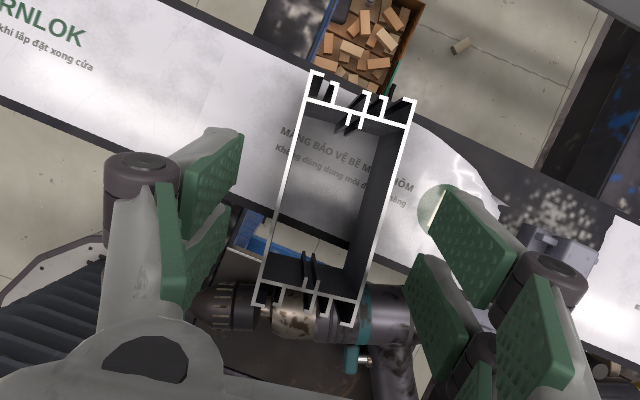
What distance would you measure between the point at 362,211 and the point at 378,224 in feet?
0.118

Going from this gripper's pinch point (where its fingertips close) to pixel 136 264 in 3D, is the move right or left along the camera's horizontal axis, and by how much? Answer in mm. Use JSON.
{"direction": "left", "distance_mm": 33}

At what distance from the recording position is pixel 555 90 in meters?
1.047

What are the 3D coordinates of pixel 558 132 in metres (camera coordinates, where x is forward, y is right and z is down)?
(0.358, 0.246, -0.070)

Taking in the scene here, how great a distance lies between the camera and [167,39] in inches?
6.96

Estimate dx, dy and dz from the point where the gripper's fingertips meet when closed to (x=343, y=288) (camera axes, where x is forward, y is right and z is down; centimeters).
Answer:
(3.5, 0.7, 2.9)

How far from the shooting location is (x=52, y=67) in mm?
174

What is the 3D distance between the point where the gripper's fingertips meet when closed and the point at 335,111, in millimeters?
54

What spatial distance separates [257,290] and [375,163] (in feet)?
0.288

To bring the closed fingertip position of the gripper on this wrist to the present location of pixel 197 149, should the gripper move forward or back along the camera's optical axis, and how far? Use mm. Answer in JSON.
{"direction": "back", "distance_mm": 31}

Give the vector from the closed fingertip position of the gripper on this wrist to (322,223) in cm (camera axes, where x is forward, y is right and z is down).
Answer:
(6.4, -0.3, 0.0)

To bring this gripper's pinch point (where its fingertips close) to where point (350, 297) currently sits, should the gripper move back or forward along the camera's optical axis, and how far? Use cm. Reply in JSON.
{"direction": "forward", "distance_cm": 2.5}

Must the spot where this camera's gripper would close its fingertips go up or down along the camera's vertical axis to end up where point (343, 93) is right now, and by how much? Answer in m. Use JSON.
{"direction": "up", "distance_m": 0.070}

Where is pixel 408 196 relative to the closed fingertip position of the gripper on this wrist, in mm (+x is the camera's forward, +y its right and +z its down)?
(65, 46, -15)

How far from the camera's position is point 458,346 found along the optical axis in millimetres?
105

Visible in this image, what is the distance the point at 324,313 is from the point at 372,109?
96mm

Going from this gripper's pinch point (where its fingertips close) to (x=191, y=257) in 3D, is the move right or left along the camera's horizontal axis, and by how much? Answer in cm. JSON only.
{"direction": "left", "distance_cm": 4.2}

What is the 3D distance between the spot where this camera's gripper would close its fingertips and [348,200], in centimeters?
6.6

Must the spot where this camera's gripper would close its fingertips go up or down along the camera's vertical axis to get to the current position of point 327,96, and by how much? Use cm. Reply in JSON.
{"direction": "up", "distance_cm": 6.2}

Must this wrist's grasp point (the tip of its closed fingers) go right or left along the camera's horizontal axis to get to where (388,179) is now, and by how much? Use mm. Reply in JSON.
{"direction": "right", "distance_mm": 26}
